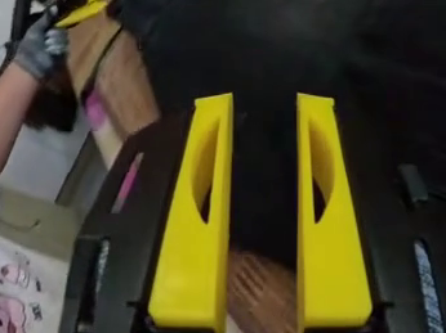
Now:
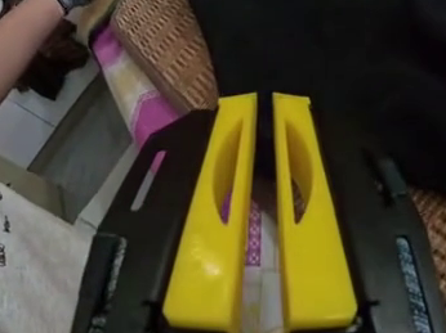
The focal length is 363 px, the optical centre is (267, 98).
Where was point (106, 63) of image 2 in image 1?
[94, 126]
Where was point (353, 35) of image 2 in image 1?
[256, 128]
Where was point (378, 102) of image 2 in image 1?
[267, 193]
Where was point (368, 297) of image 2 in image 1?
on the gripper
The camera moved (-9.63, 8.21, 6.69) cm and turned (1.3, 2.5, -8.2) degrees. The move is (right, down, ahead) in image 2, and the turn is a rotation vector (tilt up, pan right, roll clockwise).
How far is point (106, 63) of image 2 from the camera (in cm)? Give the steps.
Match in image 1: (94, 126)
Lens distortion: too large to triangulate
Depth ≈ 61.5 cm
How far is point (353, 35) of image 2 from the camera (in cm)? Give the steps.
Match in image 1: (256, 128)
Lens distortion: small
With the camera's turn undone = (256, 128) rotated by (-1.3, -2.5, 8.2) degrees = (235, 133)
Disparity in x = 235 - 353 = -118 px
Pixels from centre = 235 - 267 = -32 px
Depth = (focal length × move right - pixels from centre × move ahead) / disparity = (363 × (-9.63) - (-32) × 6.69) / (-118) = (-3495.69 - (-214.08)) / (-118) = -3281.61 / (-118) = 27.8 cm
